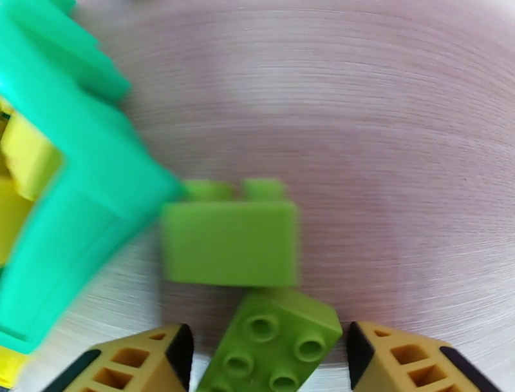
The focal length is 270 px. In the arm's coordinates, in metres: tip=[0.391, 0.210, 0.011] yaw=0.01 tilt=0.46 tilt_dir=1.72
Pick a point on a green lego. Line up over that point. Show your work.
Green lego: pixel (281, 333)
Where the gripper would land: (271, 337)
Error right in the image ≈ 0.004 m
Error up in the image ≈ 0.012 m
Image right, in the arm's axes = (cos(yaw), sin(yaw)) = (cos(0.01), sin(0.01)) = (1.000, 0.010)
Image up, in the arm's axes = (-sin(yaw), cos(yaw)) = (-0.010, 1.000)
Move = error right · image right + error up · image up = 0.004 · (1.000, 0.010) + 0.012 · (-0.010, 1.000) = (0.004, 0.012) m
Target = tip + move = (0.391, 0.210) + (0.004, 0.012) = (0.395, 0.222) m
Distance to move = √(0.004² + 0.012²) = 0.013 m
Lined up before the move (within 0.02 m)? 0.013 < 0.02, so yes
